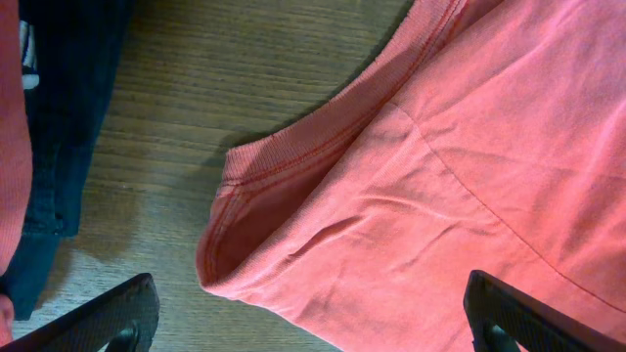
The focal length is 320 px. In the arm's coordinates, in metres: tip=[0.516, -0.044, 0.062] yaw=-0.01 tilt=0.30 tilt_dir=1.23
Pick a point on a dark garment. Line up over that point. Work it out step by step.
Dark garment: at (79, 25)
Where the gripper would land: (298, 225)
Gap right in the picture ≈ -0.079 m
Gap up in the picture ≈ 0.082 m
Picture right, in the arm's axes = (cos(yaw), sin(yaw)) = (cos(-0.01), sin(-0.01)) = (1.000, -0.010)
Picture up, in the arm's axes = (-sin(yaw), cos(yaw)) = (0.010, 1.000)
Move = gap right × picture right + gap up × picture up = -0.079 × (1.000, -0.010) + 0.082 × (0.010, 1.000) = (-0.078, 0.083) m
Target = tip + move = (0.516, -0.044) + (-0.078, 0.083) = (0.438, 0.039) m
Length of the move = √((-0.078)² + 0.083²) = 0.114 m
Lined up to begin with (within 0.02 m)? 0.114 ≥ 0.02, so no
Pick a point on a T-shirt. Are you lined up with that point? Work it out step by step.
T-shirt: at (448, 175)
Where the gripper would land: (298, 225)
Gap right in the picture ≈ 0.079 m
Gap up in the picture ≈ 0.023 m
Picture right, in the arm's axes = (cos(yaw), sin(yaw)) = (cos(-0.01), sin(-0.01)) = (1.000, -0.010)
Picture up, in the arm's axes = (-sin(yaw), cos(yaw)) = (0.010, 1.000)
Move = gap right × picture right + gap up × picture up = 0.079 × (1.000, -0.010) + 0.023 × (0.010, 1.000) = (0.079, 0.022) m
Target = tip + move = (0.516, -0.044) + (0.079, 0.022) = (0.595, -0.022) m
Length of the move = √(0.079² + 0.022²) = 0.082 m
Lined up (within 0.02 m)? 0.082 ≥ 0.02, so no
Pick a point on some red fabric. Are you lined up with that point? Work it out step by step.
Red fabric: at (16, 161)
Where the gripper would land: (298, 225)
Gap right in the picture ≈ -0.093 m
Gap up in the picture ≈ 0.035 m
Picture right, in the arm's axes = (cos(yaw), sin(yaw)) = (cos(-0.01), sin(-0.01)) = (1.000, -0.010)
Picture up, in the arm's axes = (-sin(yaw), cos(yaw)) = (0.010, 1.000)
Move = gap right × picture right + gap up × picture up = -0.093 × (1.000, -0.010) + 0.035 × (0.010, 1.000) = (-0.093, 0.036) m
Target = tip + move = (0.516, -0.044) + (-0.093, 0.036) = (0.423, -0.008) m
Length of the move = √((-0.093)² + 0.036²) = 0.100 m
Lined up (within 0.02 m)? 0.100 ≥ 0.02, so no
